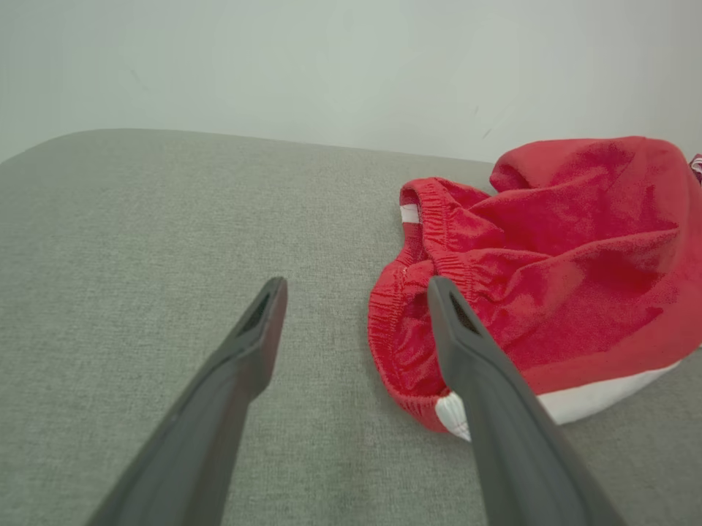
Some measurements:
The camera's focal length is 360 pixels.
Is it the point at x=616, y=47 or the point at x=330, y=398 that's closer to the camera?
I'd say the point at x=330, y=398.
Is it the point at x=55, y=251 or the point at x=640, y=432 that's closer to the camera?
I'd say the point at x=640, y=432.
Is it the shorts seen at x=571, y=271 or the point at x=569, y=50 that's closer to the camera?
I'd say the shorts seen at x=571, y=271.
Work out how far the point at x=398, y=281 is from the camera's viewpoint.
Estimated at 18.2 cm.
